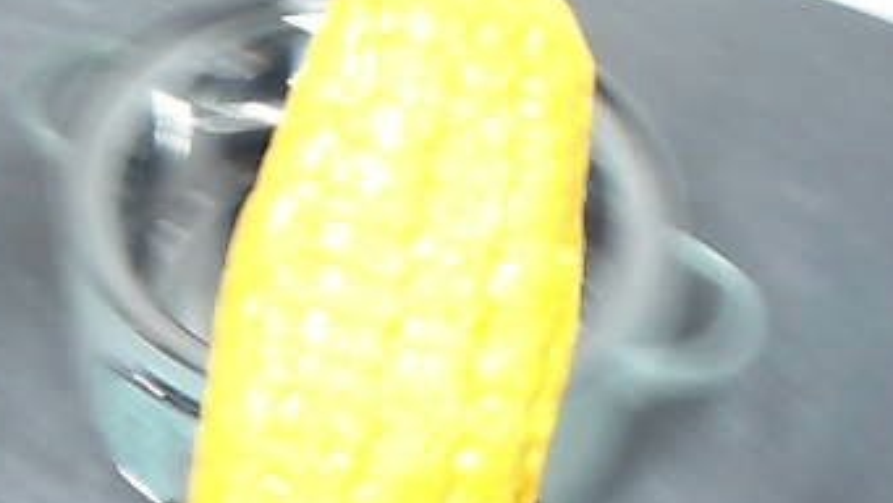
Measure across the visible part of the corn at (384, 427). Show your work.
Actual size ≈ 3.3 cm
Endpoints: (205, 400), (544, 451)
Size in the image = √((544 − 205)² + (451 − 400)²) = 343 px
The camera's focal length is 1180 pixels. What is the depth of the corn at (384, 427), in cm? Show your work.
Depth = focal length × actual size ÷ size in the image = 1180 × 3.3 ÷ 343 = 11.4 cm
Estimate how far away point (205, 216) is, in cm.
54.7
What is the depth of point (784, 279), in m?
0.622
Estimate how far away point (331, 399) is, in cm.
10.7
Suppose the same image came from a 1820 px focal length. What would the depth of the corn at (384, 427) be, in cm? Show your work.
Depth = focal length × actual size ÷ size in the image = 1820 × 3.3 ÷ 343 = 17.5 cm
